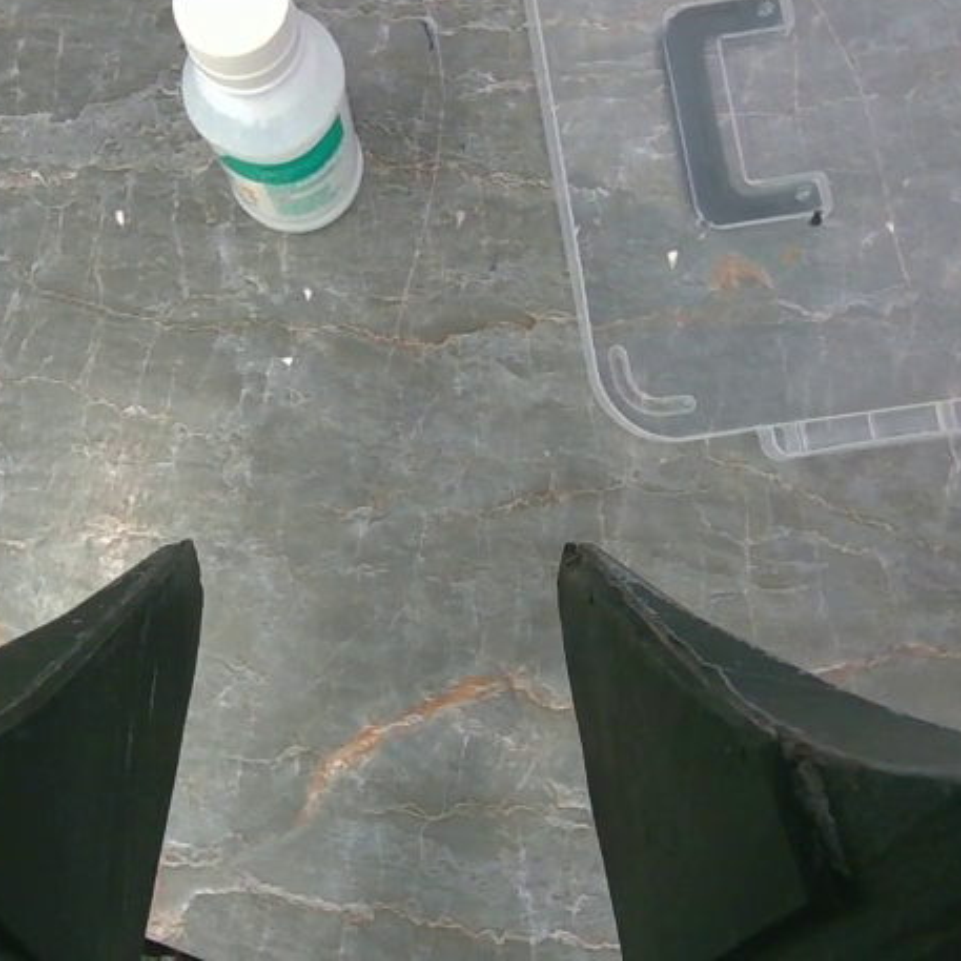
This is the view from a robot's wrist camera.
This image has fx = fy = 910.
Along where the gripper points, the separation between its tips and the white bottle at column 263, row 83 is 5.4 inches.
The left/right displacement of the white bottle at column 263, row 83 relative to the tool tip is 1.2 inches left.
